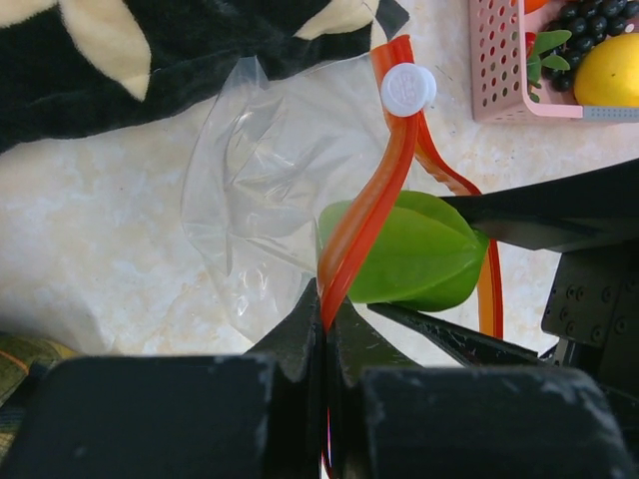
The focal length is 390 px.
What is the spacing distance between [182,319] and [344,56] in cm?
26.8

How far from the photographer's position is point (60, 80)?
235 mm

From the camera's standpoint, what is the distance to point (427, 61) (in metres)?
0.40

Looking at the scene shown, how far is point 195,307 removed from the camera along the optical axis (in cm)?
34.8

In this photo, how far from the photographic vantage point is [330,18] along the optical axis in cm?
29.2

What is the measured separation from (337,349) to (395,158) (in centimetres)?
6.5

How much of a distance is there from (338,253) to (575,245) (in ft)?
0.36

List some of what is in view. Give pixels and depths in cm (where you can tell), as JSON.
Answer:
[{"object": "clear zip-top bag", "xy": [270, 199]}, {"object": "white slider", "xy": [407, 88], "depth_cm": 12.2}]

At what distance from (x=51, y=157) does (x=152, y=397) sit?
1.187 feet

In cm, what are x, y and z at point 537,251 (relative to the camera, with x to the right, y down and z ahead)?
(24.1, 1.3, 43.8)

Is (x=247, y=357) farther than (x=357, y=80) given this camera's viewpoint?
No

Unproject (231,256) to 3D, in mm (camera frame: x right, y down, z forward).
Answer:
(-84, 15, 352)

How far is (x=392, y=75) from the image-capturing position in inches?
4.85

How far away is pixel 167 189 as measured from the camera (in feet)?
1.11

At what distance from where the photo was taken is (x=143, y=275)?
336 mm

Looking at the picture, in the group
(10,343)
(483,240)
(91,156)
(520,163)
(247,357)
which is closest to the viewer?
(247,357)

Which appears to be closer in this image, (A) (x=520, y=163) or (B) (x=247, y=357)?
(B) (x=247, y=357)

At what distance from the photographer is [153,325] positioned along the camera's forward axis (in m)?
0.34
